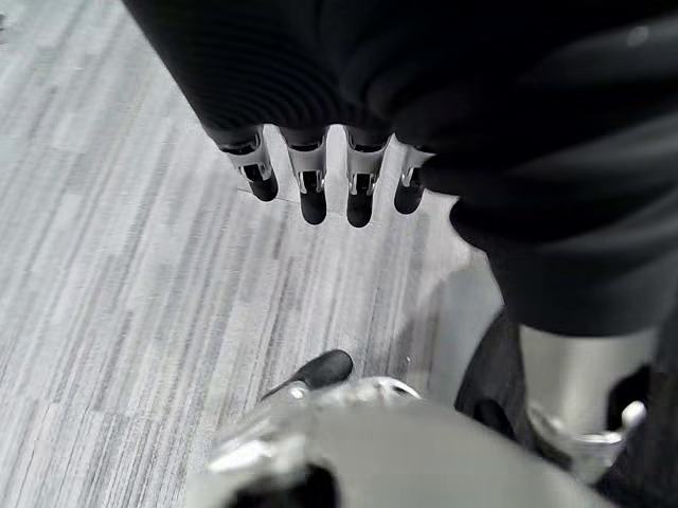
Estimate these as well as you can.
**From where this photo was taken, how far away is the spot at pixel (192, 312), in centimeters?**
Maybe 58.1 cm.

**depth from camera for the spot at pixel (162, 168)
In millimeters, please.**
Roughly 634 mm from the viewpoint.

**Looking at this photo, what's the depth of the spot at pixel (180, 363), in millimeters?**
The depth is 563 mm.

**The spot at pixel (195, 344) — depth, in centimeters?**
The spot at pixel (195, 344) sits about 57.1 cm away.

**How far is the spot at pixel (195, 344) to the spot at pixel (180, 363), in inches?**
About 1.5 in, straight-line.

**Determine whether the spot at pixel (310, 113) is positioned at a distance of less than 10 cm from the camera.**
yes

